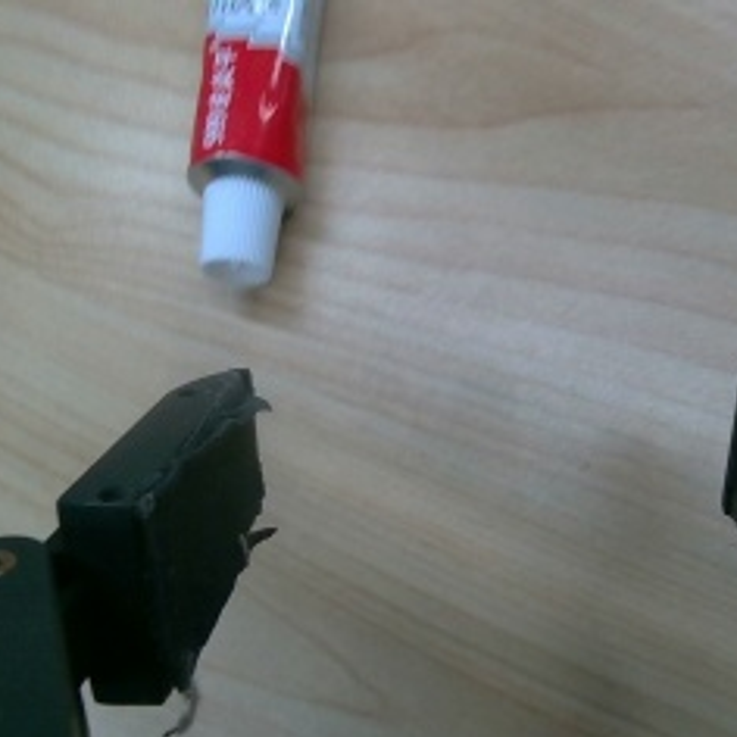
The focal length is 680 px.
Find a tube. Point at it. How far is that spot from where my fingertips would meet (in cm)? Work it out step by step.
Where the fingertips would meet: at (492, 413), depth ~ 11.2 cm
Tube: at (254, 107), depth ~ 12.6 cm
Forward = object depth - fingertip depth = 12.6 - 11.2 = 1.4 cm
Right of the fingertips ~ -4.3 cm
Down from the fingertips ~ -5.6 cm
Distance = sqrt(forward**2 + right**2 + down**2) = sqrt(1.4**2 + (-4.3)**2 + (-5.6)**2) = 7.2 cm
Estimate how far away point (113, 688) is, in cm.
7.0
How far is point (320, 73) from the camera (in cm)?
14.8
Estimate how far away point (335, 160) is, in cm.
14.3
